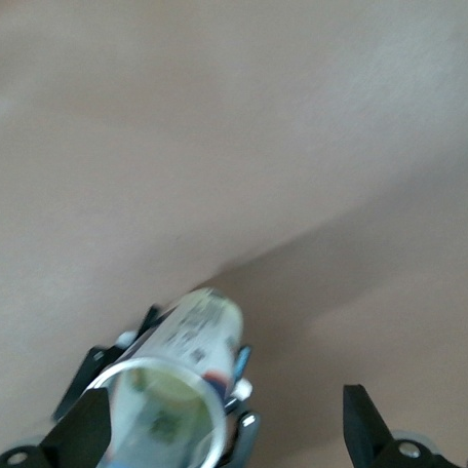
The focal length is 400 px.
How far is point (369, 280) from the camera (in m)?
0.384
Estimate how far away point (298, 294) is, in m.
0.390
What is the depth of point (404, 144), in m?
0.361
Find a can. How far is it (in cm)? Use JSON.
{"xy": [169, 385], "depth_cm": 24.7}
